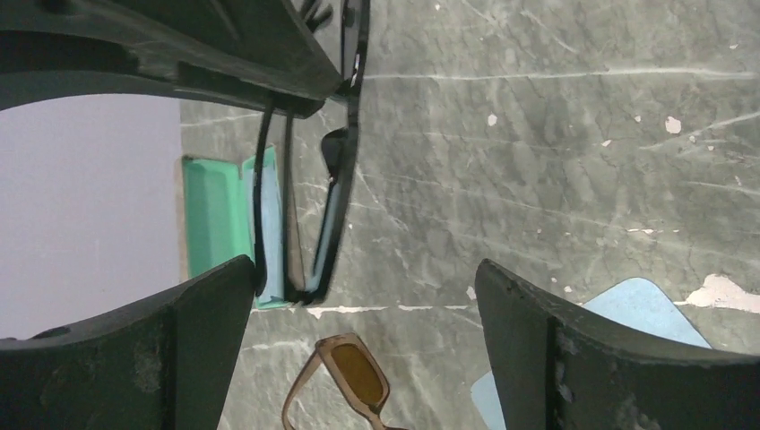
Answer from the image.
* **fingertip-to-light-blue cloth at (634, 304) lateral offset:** Right by 13 cm.
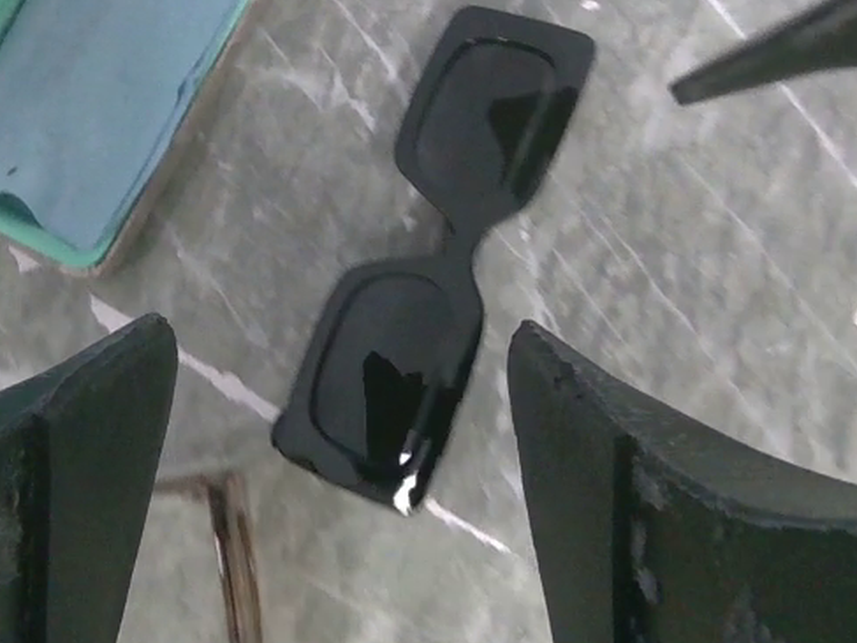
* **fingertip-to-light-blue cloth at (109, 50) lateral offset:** Left by 7 cm.
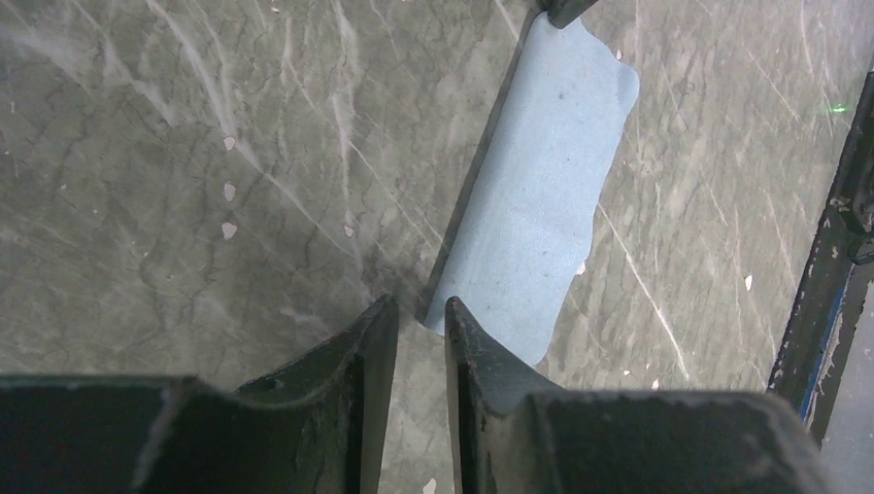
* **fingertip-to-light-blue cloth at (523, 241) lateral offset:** Right by 4 cm.
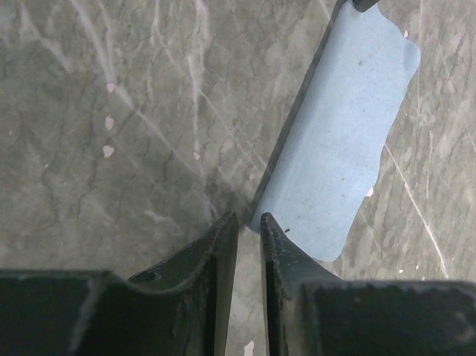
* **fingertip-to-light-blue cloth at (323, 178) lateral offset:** Right by 4 cm.
